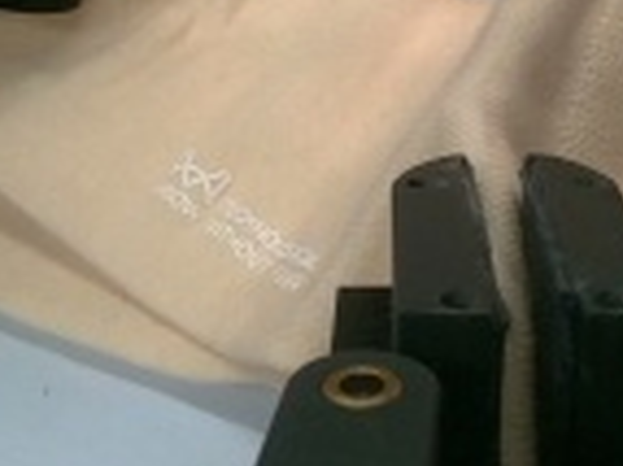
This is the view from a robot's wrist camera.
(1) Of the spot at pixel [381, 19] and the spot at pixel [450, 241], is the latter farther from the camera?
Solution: No.
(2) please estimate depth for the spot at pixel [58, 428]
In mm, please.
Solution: 159 millimeters.
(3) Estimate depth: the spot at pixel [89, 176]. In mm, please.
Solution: 181 millimeters.
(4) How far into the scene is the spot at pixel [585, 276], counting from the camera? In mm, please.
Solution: 80 millimeters.
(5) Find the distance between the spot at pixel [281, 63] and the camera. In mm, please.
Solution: 178 millimeters.
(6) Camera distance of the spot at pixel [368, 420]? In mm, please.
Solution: 69 millimeters.
